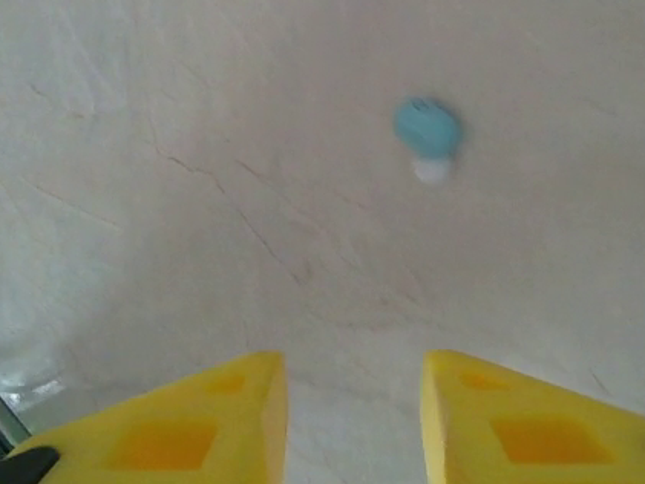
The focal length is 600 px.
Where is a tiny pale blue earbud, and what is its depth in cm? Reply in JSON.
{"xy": [429, 129], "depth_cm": 18.7}
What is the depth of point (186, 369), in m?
0.284
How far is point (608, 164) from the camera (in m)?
0.171
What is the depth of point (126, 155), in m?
0.286
